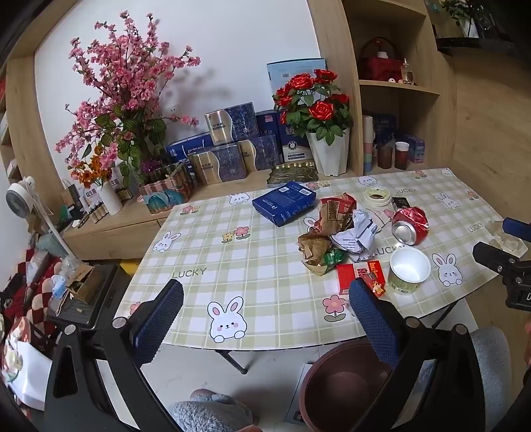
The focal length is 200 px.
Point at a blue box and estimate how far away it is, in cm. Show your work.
Location: (281, 204)
Edges: (262, 215), (312, 190)
Span in the image = √((312 - 262)² + (215 - 190)²) = 56 px
Actual span ≈ 16.2 cm
Distance from the camera = focal length × actual span / span in the image = 200 × 16.2 / 56 = 57.9 cm
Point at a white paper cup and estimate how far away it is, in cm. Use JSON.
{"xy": [410, 269], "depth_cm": 32.5}
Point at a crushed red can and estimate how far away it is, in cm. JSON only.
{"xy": [410, 227], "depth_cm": 36.5}
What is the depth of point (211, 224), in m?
0.62
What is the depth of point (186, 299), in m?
0.40
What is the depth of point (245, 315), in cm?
35.0
